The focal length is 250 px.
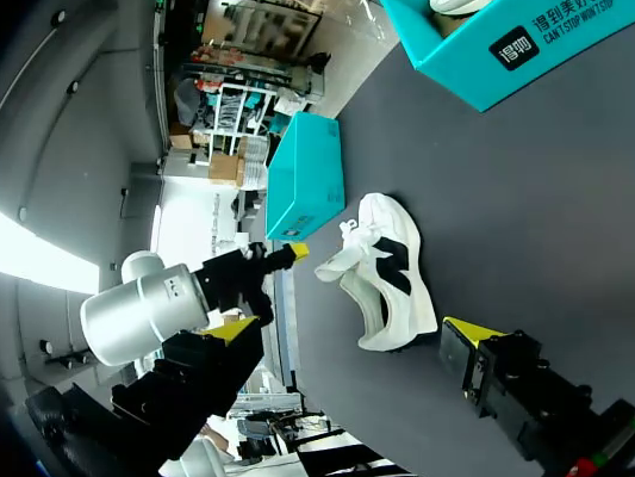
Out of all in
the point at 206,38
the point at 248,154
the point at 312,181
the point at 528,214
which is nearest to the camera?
the point at 528,214

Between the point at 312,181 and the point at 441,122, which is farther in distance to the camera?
the point at 312,181

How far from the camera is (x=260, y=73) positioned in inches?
107.89

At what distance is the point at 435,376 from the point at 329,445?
300.2cm

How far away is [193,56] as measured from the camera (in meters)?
2.363

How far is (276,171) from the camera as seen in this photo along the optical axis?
3.292ft

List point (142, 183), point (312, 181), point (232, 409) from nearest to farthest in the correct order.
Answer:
point (312, 181)
point (232, 409)
point (142, 183)

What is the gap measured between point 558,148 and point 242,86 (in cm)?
356.1

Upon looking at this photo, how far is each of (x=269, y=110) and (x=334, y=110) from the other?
1.539 metres

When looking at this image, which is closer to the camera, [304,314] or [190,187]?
[304,314]

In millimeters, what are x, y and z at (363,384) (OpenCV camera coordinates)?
(102, 358, 531)

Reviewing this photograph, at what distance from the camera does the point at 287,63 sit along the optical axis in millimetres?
2914

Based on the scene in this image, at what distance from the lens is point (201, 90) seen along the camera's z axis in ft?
8.978

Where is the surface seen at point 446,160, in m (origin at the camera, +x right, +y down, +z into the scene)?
(0.201, -0.125, 0.345)

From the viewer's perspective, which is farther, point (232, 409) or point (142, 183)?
point (142, 183)

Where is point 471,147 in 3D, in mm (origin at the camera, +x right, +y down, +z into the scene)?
(221, -134, 298)

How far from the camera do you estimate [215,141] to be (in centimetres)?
435.1

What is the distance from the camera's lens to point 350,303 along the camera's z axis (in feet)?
1.987

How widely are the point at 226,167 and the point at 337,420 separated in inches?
110.42

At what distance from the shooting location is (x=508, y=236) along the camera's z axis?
0.810ft

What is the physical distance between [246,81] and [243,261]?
133.63 inches

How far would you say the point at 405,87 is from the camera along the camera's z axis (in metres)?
0.433

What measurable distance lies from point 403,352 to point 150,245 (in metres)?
5.108
